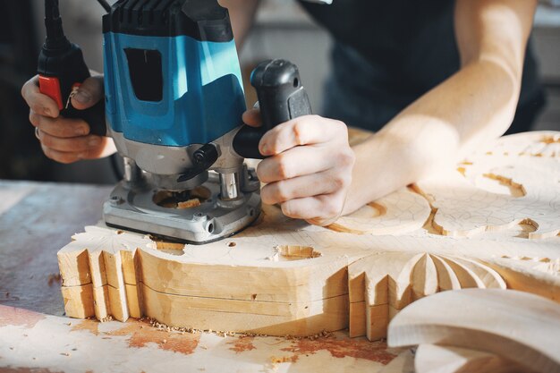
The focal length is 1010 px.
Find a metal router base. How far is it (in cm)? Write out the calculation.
Location: (176, 218)
Edge pixels: (103, 209), (257, 216)
Apparent span = sqrt((257 - 103)**2 + (216 - 209)**2) = 154 px
Physical span ~ 16.0 cm
Depth = focal length * physical span / apparent span = 1010 * 16.0 / 154 = 104.9 cm
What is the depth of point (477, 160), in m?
1.21
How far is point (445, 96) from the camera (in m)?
1.16
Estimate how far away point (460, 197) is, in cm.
111.3
